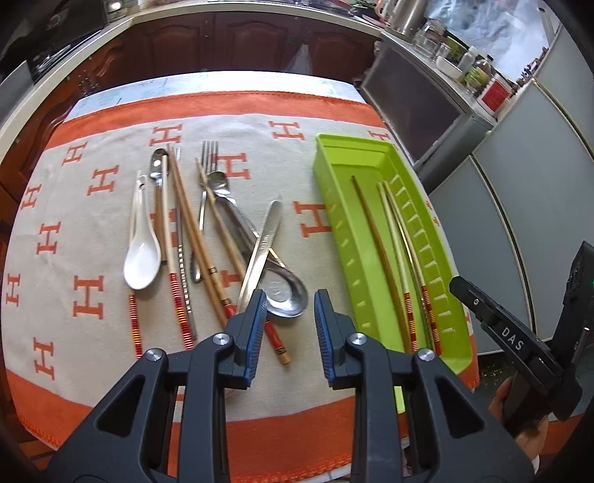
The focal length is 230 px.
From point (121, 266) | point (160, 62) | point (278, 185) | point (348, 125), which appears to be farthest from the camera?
point (160, 62)

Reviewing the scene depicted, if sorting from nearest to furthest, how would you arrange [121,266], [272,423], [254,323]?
[254,323] < [272,423] < [121,266]

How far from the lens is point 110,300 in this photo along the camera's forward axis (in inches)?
6.43

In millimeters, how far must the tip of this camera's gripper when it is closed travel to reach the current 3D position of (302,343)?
87

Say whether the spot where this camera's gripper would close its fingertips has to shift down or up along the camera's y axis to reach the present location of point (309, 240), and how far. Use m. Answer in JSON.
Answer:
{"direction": "up", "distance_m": 0.027}

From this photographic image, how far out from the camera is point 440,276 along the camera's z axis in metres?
0.215

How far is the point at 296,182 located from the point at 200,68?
0.915 m

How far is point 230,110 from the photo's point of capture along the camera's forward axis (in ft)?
1.018

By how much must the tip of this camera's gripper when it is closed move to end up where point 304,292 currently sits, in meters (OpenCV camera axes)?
(0.012, 0.016, 0.061)

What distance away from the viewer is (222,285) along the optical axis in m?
0.198

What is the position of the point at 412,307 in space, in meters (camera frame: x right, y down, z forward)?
(0.137, 0.084, 0.223)

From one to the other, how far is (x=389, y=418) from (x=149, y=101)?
466 mm

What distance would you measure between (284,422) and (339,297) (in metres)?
0.134

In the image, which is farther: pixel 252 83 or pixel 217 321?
pixel 252 83

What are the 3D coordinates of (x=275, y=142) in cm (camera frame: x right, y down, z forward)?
(-2.1, -12.3, 29.3)

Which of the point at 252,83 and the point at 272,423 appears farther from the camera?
the point at 252,83

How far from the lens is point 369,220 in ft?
0.855

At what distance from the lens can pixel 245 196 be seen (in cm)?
24.5

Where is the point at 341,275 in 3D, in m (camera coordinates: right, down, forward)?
(0.051, 0.043, 0.227)

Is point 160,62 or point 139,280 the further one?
point 160,62

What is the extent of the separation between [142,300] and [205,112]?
27.8 cm

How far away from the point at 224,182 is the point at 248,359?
20.4 centimetres

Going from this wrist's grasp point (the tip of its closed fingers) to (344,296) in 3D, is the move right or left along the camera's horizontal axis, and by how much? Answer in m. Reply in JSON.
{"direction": "right", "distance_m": 0.053}

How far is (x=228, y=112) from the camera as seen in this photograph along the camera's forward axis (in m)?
0.307

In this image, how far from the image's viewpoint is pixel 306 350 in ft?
0.612

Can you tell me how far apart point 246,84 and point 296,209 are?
0.294 meters

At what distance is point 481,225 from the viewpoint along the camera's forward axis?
470mm
